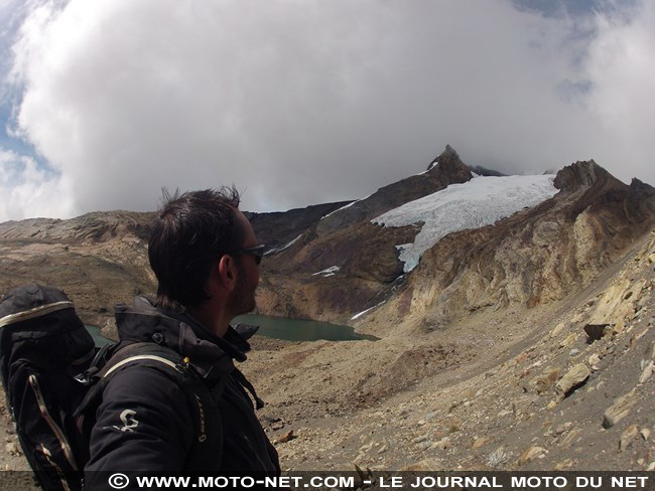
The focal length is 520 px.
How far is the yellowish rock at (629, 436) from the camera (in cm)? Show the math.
Edge pixels: (638, 427), (618, 447)
Real size ≈ 26.3 cm
Size in the image = √((638 − 618)² + (447 − 427)²) = 28 px
Depth = focal length × real size ÷ size in the image = 520 × 26.3 ÷ 28 = 488.4 cm
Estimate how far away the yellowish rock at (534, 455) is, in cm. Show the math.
Edge pixels: (519, 461), (545, 449)
Real size ≈ 31.1 cm
Size in the image = √((545 − 519)² + (461 − 449)²) = 29 px
Depth = focal length × real size ÷ size in the image = 520 × 31.1 ÷ 29 = 557.7 cm
